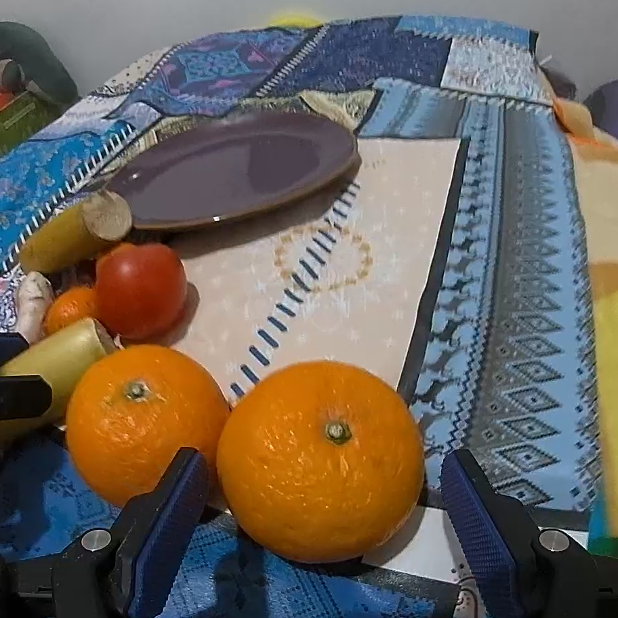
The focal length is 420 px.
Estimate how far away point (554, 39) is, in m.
0.886
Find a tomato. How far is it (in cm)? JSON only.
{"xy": [139, 279], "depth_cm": 17.8}
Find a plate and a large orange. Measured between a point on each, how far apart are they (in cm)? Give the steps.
Plate: at (253, 163), depth ≈ 29.3 cm
Large orange: at (320, 454), depth ≈ 10.3 cm
Offset in the image plane ≈ 17.8 cm
Depth offset = 29.3 − 10.3 = 19.0 cm
Straight-line distance = √(offset in the image plane² + depth offset²) = √(17.8² + 19.0²) = 26.0 cm
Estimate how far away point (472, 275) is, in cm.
20.0
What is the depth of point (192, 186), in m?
0.284
